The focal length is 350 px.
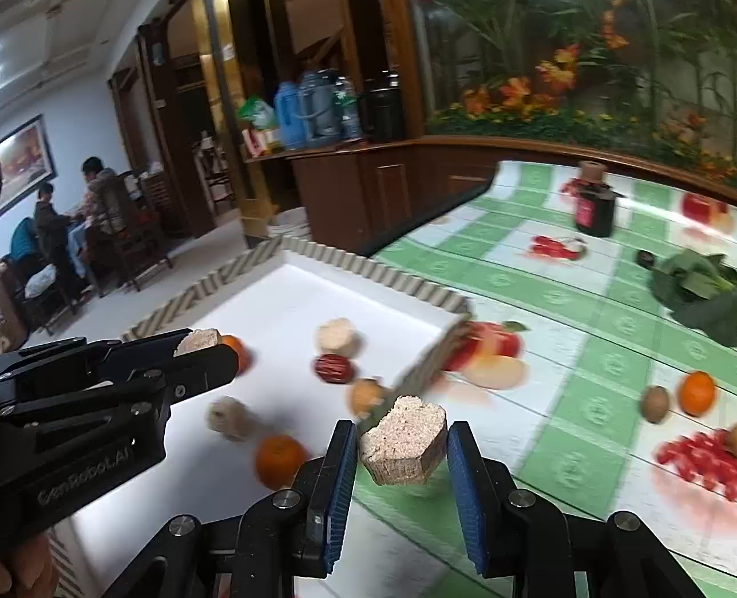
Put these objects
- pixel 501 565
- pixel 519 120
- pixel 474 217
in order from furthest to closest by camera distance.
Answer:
pixel 519 120 → pixel 474 217 → pixel 501 565

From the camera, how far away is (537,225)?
417 mm

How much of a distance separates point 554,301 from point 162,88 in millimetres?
3814

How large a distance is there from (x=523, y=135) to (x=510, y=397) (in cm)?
117.0

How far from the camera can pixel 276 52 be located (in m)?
1.665

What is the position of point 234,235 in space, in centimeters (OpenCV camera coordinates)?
(-122.3, -60.3, 303.5)

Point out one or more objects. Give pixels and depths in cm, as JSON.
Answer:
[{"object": "angular beige cake", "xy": [403, 449], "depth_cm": 10.5}, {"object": "dark jar", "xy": [594, 206], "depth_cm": 35.5}, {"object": "green checked tablecloth", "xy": [594, 337], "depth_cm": 23.1}, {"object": "table", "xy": [546, 318], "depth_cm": 26.2}]

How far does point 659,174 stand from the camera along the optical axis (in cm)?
74.6

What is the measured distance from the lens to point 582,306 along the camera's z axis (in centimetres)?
26.5

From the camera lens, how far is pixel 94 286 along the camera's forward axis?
268.5cm

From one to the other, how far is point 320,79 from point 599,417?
162.7cm

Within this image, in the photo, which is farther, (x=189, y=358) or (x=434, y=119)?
(x=434, y=119)

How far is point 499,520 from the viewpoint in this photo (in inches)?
2.51

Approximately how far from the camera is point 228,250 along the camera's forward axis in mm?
2732

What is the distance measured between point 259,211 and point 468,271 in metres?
2.007

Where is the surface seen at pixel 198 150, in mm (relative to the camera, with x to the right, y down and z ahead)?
(-2067, -1853, 3668)

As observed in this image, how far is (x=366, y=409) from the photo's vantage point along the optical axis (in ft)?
0.573

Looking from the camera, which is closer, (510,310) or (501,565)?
(501,565)
